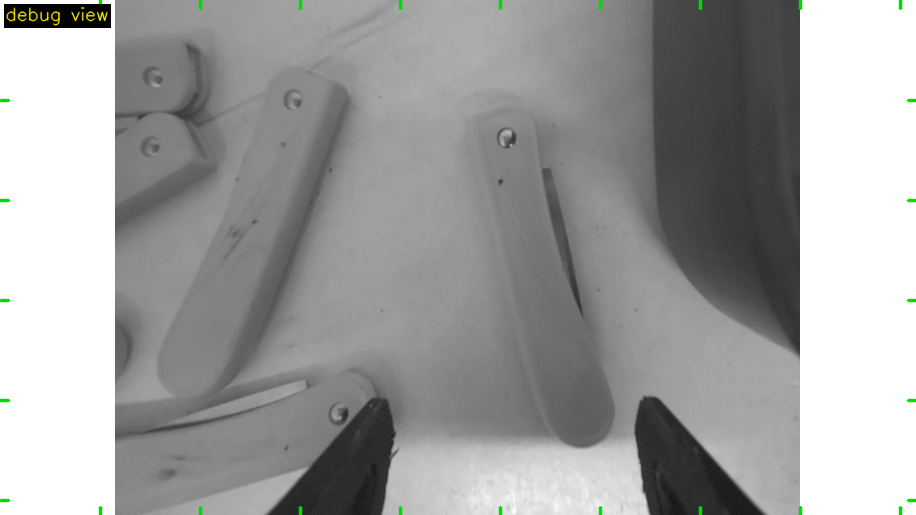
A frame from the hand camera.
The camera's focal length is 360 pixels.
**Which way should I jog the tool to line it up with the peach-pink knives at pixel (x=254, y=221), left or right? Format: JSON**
{"result": "left"}

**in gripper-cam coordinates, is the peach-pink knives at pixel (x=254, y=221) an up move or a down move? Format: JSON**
{"result": "up"}

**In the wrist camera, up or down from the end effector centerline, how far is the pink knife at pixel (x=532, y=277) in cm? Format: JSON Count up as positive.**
{"up_cm": 2.6}

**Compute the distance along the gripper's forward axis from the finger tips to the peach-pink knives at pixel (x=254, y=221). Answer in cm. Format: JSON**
{"result_cm": 2.7}

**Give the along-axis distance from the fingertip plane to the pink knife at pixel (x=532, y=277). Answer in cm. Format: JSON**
{"result_cm": 2.1}

